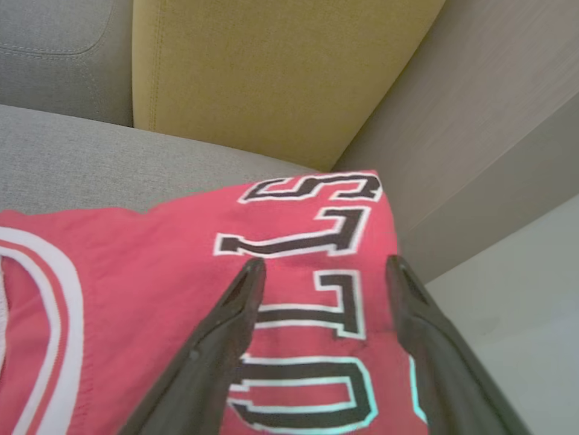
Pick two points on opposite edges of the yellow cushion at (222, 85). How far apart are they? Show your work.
Physical size ≈ 32.4 cm
Opposite edges: (132, 85), (390, 85)
Size in pixels = 390 - 132 = 258 px
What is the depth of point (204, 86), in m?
0.332
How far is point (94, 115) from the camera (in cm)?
37.3
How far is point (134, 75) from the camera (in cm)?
36.0
